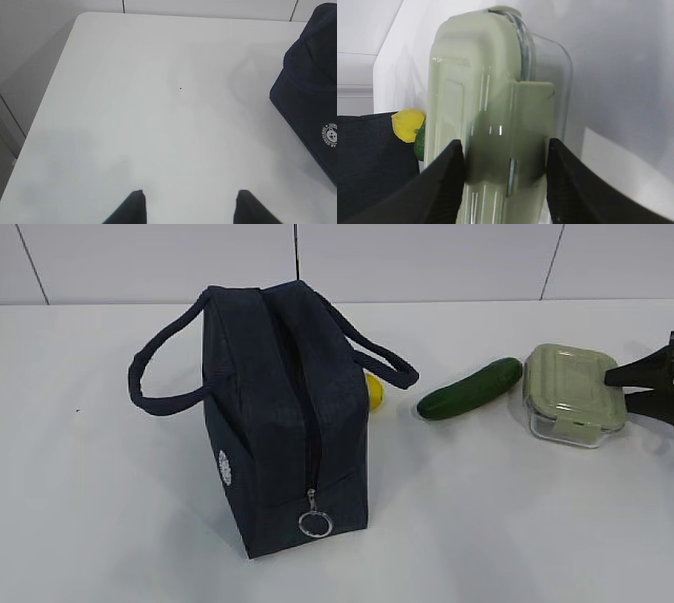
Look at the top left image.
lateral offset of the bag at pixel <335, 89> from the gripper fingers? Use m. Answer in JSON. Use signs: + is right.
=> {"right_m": 0.169}
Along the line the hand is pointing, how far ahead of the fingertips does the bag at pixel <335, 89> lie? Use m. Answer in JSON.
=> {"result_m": 0.237}
